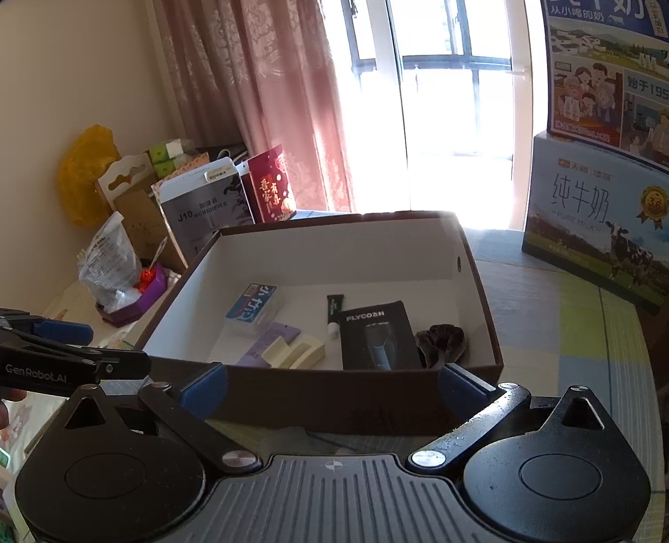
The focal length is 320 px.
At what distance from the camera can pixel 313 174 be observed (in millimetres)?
1584

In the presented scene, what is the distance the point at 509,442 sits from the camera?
56 mm

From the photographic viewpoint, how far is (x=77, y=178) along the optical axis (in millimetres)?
1100

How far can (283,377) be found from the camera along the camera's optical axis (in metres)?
0.241

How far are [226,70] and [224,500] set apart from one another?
5.838 feet

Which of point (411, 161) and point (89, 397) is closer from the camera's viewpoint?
point (89, 397)

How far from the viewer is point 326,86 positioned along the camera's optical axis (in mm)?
1288

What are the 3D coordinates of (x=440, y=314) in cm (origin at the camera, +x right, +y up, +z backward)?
(14.0, -5.6, -40.9)

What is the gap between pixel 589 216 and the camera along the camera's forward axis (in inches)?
13.96

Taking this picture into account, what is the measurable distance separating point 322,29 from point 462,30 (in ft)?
5.955

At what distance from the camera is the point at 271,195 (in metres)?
0.631

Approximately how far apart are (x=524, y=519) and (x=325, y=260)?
44.2 centimetres

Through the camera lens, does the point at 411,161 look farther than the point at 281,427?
Yes

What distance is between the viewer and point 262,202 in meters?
0.615

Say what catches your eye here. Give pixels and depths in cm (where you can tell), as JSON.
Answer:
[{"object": "purple tube", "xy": [268, 339]}, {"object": "blue packet", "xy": [252, 309], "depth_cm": 43.8}, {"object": "cream clip", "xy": [297, 352], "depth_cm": 37.2}, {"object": "grey humidifier carton", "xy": [204, 209], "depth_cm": 47.6}, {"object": "black FLYCO box", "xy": [375, 335], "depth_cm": 34.5}, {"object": "green tube", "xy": [334, 313]}]

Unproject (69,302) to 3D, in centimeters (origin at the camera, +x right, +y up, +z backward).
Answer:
(-129.2, -13.1, -118.0)

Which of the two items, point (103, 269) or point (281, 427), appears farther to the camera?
point (103, 269)

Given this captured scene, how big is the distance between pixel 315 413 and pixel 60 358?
21.6 centimetres
